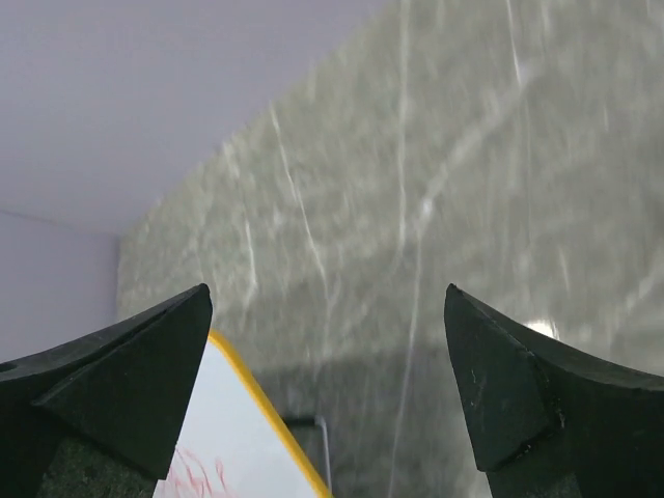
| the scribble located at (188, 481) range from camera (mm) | 355 |
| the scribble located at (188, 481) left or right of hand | left |
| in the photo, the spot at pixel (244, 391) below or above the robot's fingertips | below |
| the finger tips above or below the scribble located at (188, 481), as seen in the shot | above |
